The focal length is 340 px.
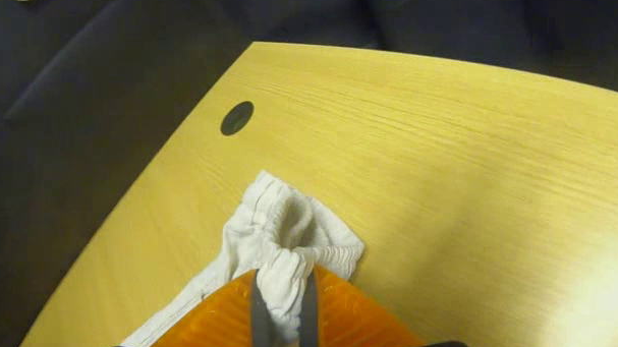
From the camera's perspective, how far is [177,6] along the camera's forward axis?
0.354 meters

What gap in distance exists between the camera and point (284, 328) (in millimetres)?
119

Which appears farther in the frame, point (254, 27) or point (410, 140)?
point (254, 27)

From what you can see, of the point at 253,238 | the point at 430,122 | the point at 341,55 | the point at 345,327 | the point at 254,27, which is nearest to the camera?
the point at 345,327

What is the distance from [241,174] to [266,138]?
5.0 centimetres

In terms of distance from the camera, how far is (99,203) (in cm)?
42.9

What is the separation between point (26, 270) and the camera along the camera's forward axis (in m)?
0.375

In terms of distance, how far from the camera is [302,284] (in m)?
0.134

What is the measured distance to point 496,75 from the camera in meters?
0.211

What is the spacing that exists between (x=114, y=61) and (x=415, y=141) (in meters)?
0.372

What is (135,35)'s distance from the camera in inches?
13.40

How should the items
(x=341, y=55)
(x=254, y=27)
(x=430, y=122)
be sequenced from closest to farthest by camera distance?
(x=430, y=122) → (x=341, y=55) → (x=254, y=27)

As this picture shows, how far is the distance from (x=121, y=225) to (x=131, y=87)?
0.226 metres

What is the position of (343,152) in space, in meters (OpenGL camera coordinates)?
(0.029, 0.020, -0.268)

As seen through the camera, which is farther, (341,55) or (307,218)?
(341,55)

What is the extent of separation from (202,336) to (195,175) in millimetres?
310

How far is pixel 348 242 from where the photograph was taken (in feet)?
0.625

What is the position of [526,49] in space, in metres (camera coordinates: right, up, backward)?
(0.292, 0.167, -0.329)

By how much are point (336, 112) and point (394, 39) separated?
0.794 feet

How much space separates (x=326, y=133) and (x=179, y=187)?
0.206 metres

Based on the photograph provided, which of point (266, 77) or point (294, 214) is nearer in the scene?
point (294, 214)

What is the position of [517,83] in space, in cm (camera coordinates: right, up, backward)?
(15.5, 6.7, -19.6)

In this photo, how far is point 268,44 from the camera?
46.5 cm
